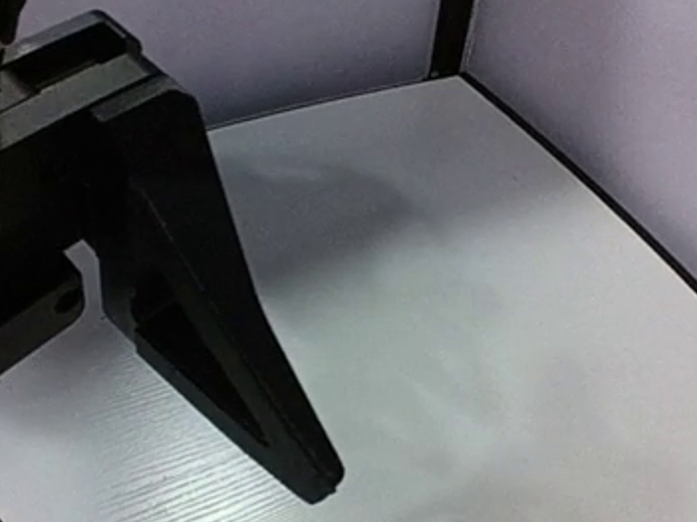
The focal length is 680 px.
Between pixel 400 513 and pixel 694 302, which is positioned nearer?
pixel 400 513

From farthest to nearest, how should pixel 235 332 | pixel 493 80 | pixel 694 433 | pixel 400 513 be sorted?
pixel 493 80, pixel 694 433, pixel 400 513, pixel 235 332

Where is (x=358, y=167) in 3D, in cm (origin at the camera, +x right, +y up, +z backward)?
(1.0, 9.3, -67.6)

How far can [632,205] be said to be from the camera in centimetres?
68.9

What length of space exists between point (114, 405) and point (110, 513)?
0.276ft

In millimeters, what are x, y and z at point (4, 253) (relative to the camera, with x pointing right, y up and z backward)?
(-71, 3, -129)

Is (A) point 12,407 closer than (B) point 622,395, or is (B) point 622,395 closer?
(A) point 12,407

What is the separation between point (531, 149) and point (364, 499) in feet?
1.503

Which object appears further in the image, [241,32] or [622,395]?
[241,32]

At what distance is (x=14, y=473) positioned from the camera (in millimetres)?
410

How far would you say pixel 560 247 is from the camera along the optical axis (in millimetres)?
621

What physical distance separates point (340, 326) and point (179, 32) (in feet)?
1.229

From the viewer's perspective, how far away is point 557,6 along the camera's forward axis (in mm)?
705

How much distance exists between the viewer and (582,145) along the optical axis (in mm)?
736

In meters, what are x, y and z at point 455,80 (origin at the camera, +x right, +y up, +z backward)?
(0.134, 0.226, -0.827)

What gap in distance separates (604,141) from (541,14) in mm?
165

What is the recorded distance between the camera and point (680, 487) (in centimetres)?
44.6

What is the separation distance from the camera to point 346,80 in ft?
2.799

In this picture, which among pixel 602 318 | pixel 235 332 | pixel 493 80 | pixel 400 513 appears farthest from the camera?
pixel 493 80

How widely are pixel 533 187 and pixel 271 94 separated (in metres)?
0.330

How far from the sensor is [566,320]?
556mm

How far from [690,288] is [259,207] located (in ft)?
1.403

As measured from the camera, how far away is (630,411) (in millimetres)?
492
